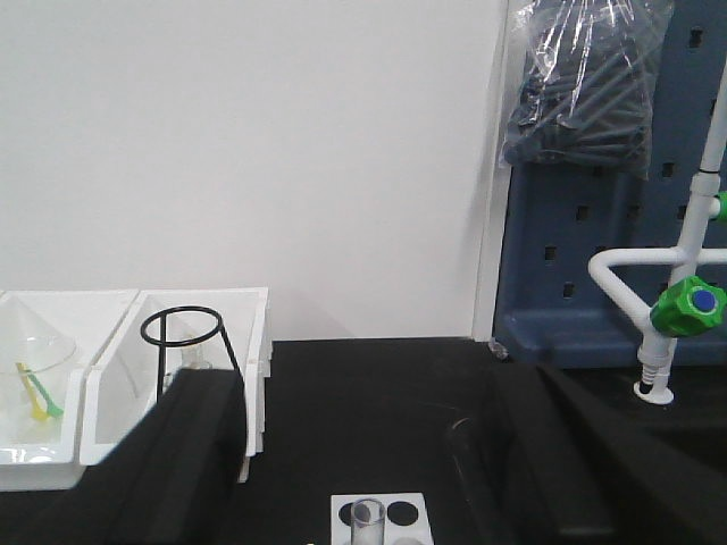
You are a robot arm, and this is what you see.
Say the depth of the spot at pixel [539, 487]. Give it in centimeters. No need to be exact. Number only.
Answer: 8
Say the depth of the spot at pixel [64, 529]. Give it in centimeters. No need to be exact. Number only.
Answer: 7
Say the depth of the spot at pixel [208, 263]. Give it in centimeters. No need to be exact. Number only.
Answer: 76
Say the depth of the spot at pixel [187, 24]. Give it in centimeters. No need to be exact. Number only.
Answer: 65
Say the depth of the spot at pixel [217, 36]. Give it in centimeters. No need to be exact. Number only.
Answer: 66
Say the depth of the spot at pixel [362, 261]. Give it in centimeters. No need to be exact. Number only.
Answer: 78
